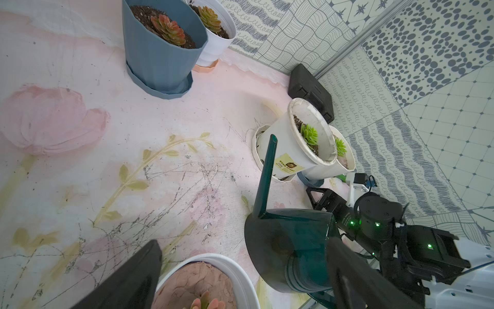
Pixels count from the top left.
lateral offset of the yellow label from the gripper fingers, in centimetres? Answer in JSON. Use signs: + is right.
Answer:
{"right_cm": 10.0}
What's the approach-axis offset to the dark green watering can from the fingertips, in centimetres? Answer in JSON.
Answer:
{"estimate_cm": 13.8}
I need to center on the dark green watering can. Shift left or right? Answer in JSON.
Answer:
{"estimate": "right"}
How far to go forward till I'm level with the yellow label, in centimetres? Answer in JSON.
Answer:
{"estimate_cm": 29.3}
